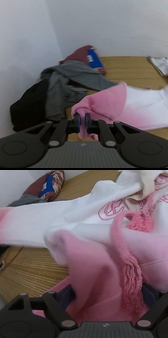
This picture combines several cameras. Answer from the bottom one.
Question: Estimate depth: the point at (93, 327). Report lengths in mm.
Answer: 54

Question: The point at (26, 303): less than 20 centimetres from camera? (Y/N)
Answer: Y

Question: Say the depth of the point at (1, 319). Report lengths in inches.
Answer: 2.3

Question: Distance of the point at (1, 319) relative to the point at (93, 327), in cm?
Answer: 5.5

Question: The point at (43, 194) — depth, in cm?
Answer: 83.5

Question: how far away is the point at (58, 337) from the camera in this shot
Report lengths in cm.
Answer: 4.8

